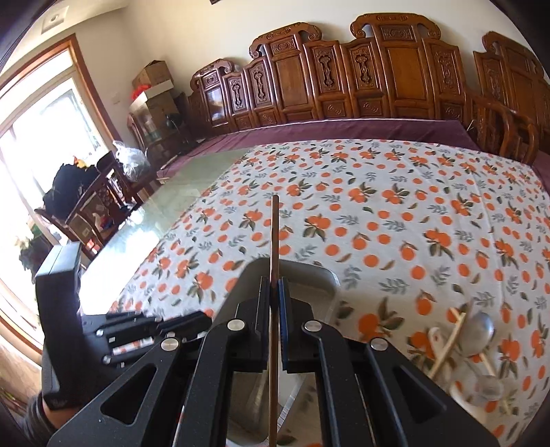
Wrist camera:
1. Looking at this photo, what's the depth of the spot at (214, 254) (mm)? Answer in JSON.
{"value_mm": 388}
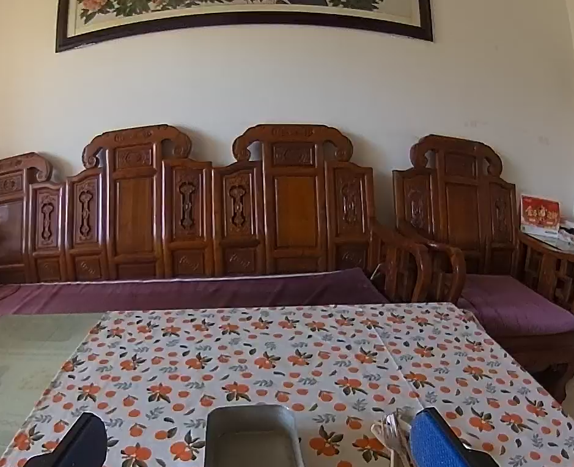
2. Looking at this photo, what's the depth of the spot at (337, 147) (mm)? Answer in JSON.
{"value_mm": 1644}
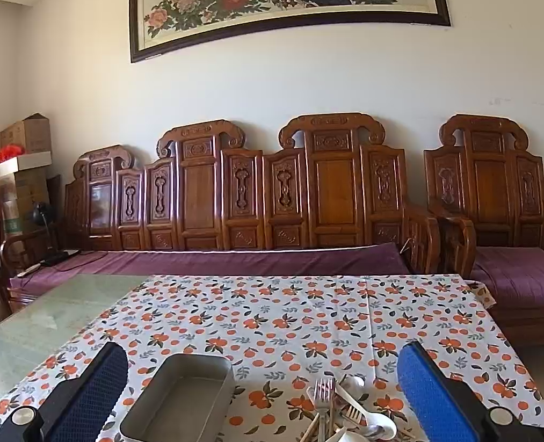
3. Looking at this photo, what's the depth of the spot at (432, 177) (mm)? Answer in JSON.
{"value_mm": 1468}
